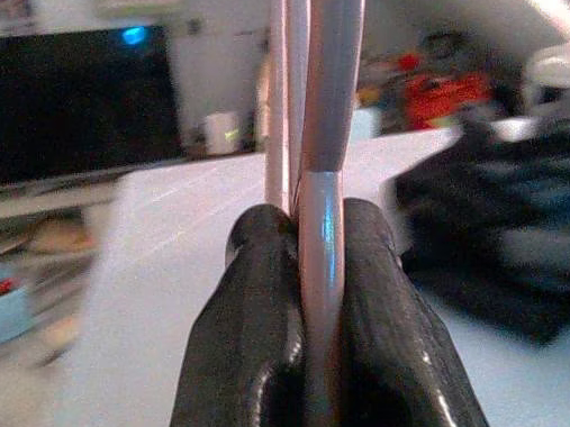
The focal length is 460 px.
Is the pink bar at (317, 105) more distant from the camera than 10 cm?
No.
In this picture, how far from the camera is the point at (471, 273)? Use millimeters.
341 mm.
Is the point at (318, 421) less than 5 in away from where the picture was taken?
Yes.
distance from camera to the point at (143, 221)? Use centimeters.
53 cm.
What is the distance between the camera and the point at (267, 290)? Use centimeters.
7 cm.
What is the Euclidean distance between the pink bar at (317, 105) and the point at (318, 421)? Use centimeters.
5 cm.
